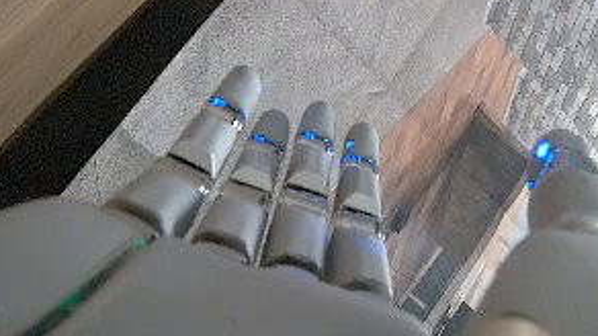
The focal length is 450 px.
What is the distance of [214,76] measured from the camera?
50.4cm

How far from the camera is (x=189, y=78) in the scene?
498mm

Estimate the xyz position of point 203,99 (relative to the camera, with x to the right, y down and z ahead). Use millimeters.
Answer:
(-95, -67, 500)

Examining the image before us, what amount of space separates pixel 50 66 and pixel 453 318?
19.80 inches

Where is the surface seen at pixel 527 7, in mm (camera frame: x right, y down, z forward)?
(324, -211, 593)

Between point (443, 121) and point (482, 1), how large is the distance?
0.166m

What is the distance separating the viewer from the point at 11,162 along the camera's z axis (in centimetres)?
50.5

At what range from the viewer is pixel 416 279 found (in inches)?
21.61

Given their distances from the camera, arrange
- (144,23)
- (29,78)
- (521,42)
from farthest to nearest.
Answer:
(521,42), (144,23), (29,78)

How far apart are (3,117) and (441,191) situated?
0.454 m

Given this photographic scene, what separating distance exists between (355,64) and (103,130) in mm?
273

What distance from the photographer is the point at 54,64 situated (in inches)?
17.89

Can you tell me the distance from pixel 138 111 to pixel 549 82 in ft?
1.744

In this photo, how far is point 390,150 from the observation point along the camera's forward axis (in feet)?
1.787

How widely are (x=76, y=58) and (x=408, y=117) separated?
14.02 inches

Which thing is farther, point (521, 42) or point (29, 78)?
point (521, 42)

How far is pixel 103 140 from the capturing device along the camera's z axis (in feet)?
1.579

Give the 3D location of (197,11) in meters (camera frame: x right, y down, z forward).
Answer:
(-0.106, -0.160, 0.525)

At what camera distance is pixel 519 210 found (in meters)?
0.583

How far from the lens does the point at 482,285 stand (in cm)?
56.8

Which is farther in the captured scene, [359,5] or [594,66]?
[594,66]

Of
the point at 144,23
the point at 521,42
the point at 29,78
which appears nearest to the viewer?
the point at 29,78
